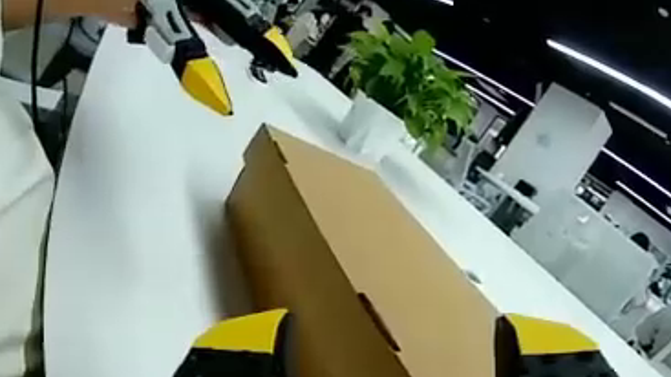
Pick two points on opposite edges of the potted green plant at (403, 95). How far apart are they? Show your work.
True size ≈ 28.9 cm
Endpoints: (355, 91), (471, 101)
Apparent size = √((471 − 355)² + (101 − 91)²) = 116 px
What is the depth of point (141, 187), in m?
0.287
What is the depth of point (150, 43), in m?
0.258
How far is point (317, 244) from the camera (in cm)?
22.8
